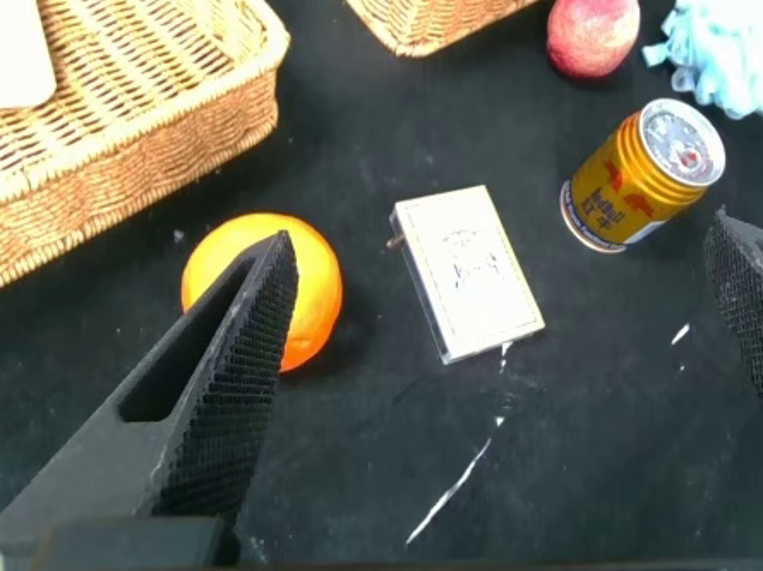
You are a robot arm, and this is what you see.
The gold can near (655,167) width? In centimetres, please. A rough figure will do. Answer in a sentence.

The span of the gold can near (655,167) from edge to edge is 6 centimetres.

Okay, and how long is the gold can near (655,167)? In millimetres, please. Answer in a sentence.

The longest side of the gold can near (655,167) is approximately 107 millimetres.

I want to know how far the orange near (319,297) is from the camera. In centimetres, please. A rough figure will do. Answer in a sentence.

The camera sees the orange near (319,297) at a depth of 25 centimetres.

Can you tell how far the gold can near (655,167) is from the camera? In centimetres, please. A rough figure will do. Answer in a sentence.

The estimated depth of the gold can near (655,167) from the camera is 31 centimetres.

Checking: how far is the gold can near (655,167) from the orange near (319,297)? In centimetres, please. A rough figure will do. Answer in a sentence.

The vector from the gold can near (655,167) to the orange near (319,297) has a length of 20 centimetres.

